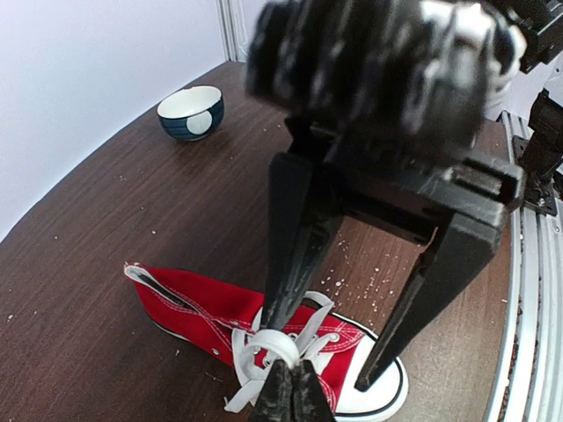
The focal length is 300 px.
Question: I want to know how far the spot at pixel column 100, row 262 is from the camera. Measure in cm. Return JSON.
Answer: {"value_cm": 31.8}

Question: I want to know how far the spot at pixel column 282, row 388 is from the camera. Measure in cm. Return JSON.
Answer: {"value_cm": 7.4}

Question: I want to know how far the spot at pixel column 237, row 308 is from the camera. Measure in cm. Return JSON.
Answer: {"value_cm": 24.0}

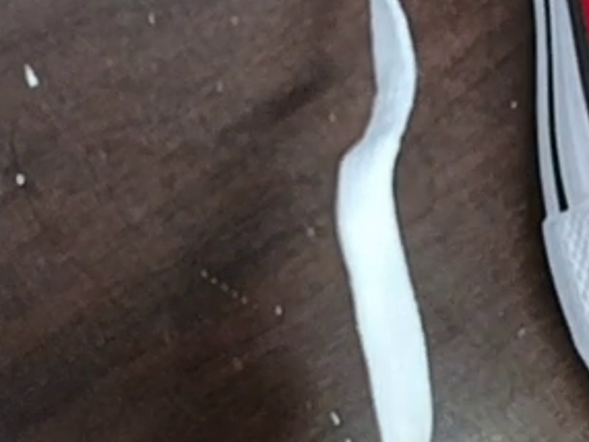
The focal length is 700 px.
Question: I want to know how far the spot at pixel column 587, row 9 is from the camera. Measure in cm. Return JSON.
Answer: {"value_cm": 11.9}

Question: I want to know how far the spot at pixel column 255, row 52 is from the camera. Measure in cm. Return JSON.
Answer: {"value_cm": 14.4}

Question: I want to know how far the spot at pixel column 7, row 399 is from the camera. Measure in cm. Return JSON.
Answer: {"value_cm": 13.1}

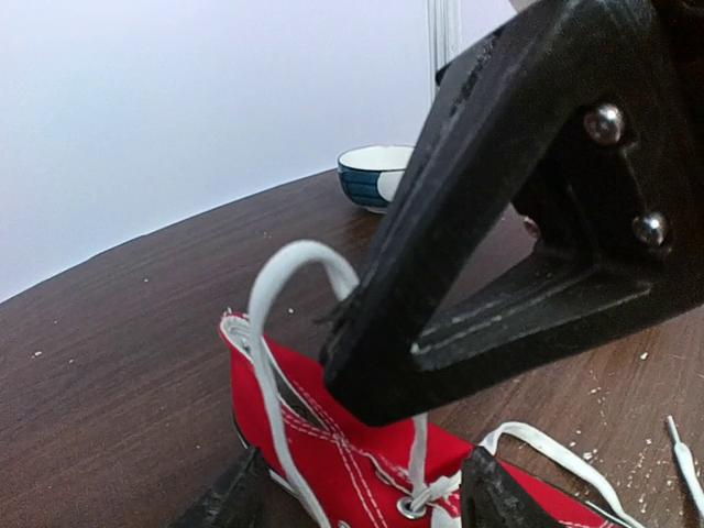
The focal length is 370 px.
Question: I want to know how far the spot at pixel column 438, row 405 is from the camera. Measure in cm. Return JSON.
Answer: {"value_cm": 6.3}

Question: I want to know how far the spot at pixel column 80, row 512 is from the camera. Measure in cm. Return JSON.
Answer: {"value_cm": 13.7}

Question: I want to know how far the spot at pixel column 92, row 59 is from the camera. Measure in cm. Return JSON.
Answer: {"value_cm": 32.7}

